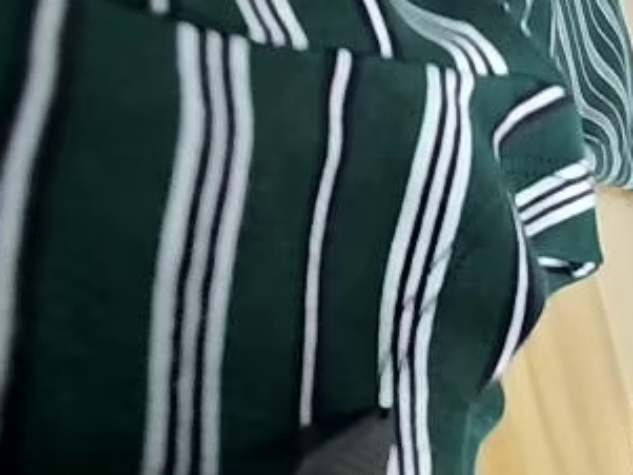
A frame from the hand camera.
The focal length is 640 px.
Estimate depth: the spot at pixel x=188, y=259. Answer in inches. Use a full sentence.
The spot at pixel x=188, y=259 lies at roughly 3.8 inches from the camera.
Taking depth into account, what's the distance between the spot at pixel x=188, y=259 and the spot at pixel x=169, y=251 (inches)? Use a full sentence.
A string stretched from the spot at pixel x=188, y=259 to the spot at pixel x=169, y=251 would measure 0.1 inches.
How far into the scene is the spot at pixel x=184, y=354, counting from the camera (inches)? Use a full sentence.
Relative to the camera, the spot at pixel x=184, y=354 sits at a depth of 3.6 inches.
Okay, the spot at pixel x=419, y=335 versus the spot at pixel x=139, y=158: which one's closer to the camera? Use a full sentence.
Of the two, the spot at pixel x=419, y=335 and the spot at pixel x=139, y=158, the one nearest the camera is the spot at pixel x=139, y=158.
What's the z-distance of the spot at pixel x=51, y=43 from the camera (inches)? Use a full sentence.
By my estimate, the spot at pixel x=51, y=43 is 3.7 inches from the camera.
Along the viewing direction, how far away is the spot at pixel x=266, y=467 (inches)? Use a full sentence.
By my estimate, the spot at pixel x=266, y=467 is 3.0 inches from the camera.
